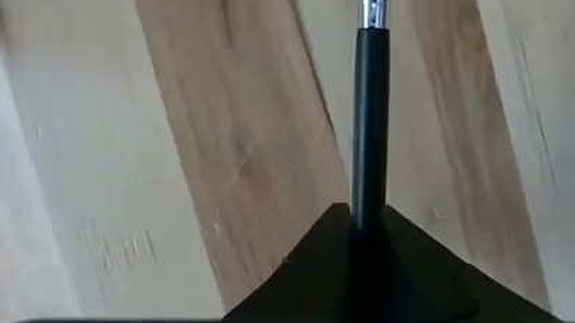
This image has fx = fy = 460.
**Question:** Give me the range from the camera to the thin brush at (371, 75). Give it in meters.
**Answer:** 0.091 meters

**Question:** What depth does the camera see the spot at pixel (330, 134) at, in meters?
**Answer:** 0.120 meters

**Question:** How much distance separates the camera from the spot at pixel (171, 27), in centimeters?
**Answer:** 12.6 centimeters

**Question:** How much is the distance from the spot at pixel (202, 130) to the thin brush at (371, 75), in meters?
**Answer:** 0.055 meters

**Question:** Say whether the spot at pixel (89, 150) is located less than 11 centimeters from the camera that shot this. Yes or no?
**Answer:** no

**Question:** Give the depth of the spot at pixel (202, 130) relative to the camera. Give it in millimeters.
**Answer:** 127 millimeters

